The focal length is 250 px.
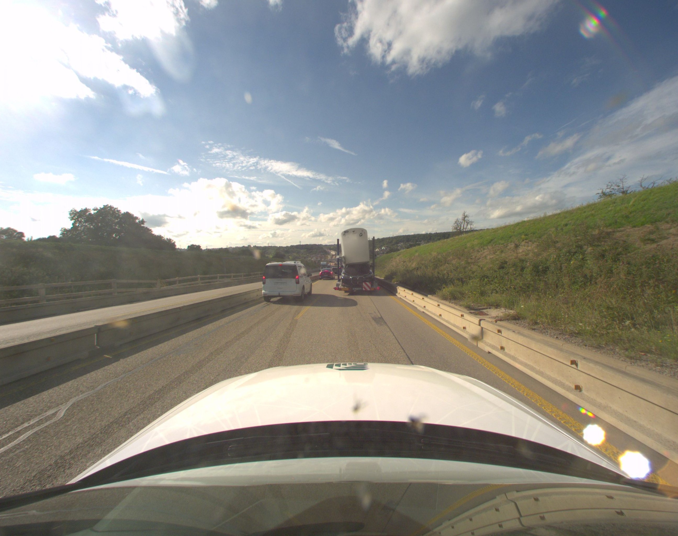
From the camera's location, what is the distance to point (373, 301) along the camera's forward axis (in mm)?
11168

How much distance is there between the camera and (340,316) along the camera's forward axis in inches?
314

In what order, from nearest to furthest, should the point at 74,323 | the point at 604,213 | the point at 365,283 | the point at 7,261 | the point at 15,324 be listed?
the point at 74,323 < the point at 15,324 < the point at 365,283 < the point at 604,213 < the point at 7,261

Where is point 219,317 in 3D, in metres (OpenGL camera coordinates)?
(-3.86, -1.57, -7.89)

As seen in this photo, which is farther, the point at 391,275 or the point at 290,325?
the point at 391,275

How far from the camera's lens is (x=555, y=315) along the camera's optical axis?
6.13 meters

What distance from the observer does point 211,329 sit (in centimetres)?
646

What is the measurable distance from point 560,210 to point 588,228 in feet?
38.3

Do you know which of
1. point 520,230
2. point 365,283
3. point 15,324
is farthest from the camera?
point 520,230

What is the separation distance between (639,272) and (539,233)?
47.6 feet

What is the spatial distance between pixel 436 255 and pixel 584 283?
95.1 feet

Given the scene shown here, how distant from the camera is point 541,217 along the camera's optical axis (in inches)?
938

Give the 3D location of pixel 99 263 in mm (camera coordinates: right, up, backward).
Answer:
(-47889, 561, -49808)

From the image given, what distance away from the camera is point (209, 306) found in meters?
8.50

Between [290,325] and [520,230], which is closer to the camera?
[290,325]

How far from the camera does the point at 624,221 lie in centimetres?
1383

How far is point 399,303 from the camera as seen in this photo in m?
10.4

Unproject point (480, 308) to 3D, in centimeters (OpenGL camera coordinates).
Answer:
(460, -141, -855)

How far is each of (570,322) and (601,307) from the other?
70cm

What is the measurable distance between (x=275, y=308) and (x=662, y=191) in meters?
22.1

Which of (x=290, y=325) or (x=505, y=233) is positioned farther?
(x=505, y=233)

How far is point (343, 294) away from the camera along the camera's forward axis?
14324 mm

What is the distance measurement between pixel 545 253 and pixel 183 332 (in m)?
17.9
